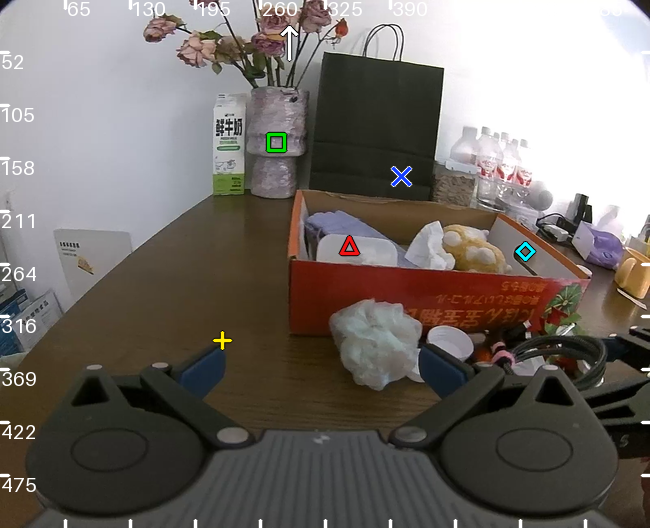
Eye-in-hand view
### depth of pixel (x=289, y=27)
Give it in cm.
Around 40.4 centimeters.

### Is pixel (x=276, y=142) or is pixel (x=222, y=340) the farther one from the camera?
Pixel (x=276, y=142).

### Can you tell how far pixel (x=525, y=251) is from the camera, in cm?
Around 36.4 centimeters.

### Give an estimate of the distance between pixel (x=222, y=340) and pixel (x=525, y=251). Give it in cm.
Around 40.4 centimeters.

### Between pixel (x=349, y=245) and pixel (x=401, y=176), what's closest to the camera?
Pixel (x=349, y=245).

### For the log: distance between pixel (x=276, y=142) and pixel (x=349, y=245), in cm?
Around 42.5 centimeters.

